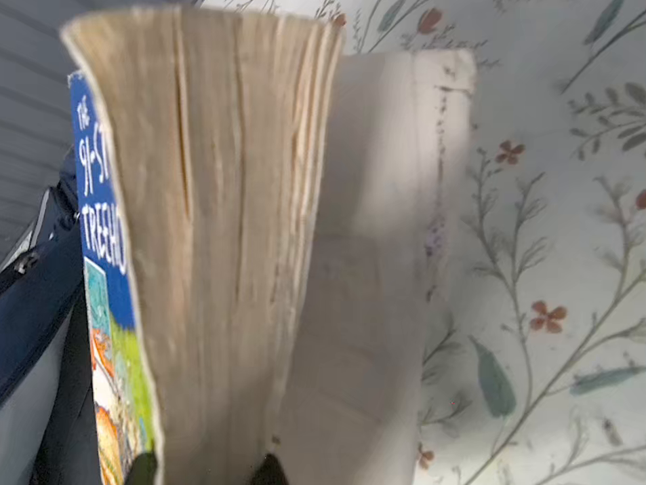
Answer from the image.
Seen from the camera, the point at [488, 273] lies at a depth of 25.1 cm.
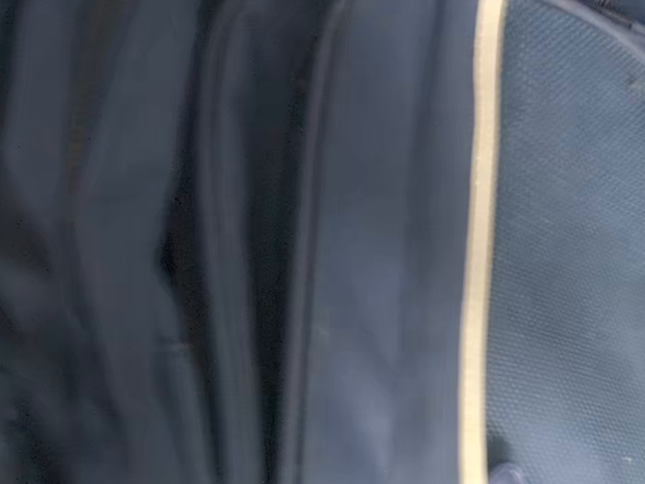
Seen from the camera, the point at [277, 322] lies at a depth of 11.4 cm.
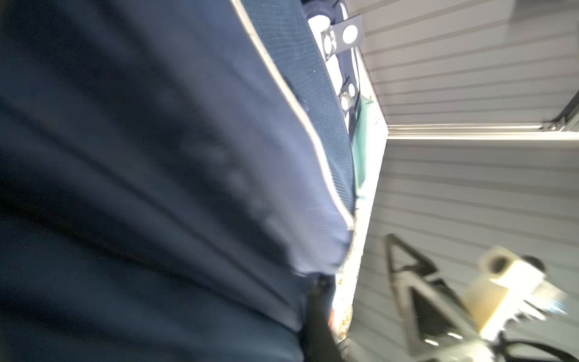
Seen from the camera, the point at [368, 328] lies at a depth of 68.9 cm.
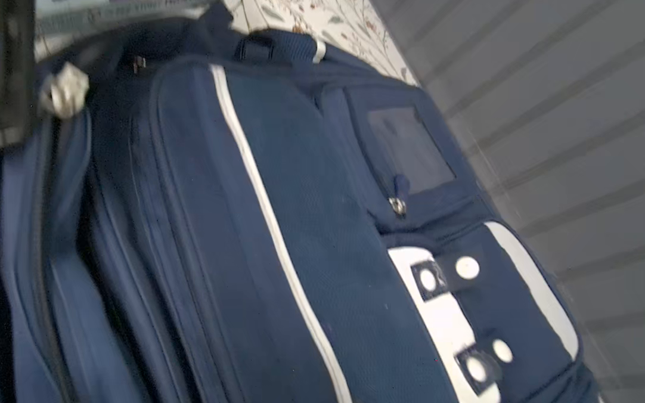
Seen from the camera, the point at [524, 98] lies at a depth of 54.9 cm.
